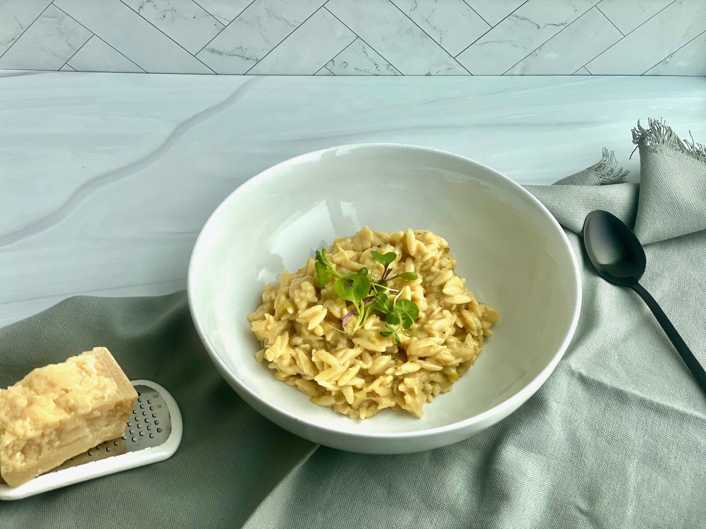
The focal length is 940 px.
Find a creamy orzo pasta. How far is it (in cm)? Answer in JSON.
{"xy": [371, 340], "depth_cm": 49.8}
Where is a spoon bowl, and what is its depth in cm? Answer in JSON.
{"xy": [613, 248], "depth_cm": 59.6}
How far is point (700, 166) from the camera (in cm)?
63.0
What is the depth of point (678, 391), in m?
0.531
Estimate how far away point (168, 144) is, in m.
0.696
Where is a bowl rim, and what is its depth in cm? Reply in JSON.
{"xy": [390, 435], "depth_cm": 44.7}
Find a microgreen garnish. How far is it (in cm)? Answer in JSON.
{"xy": [371, 294], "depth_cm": 51.0}
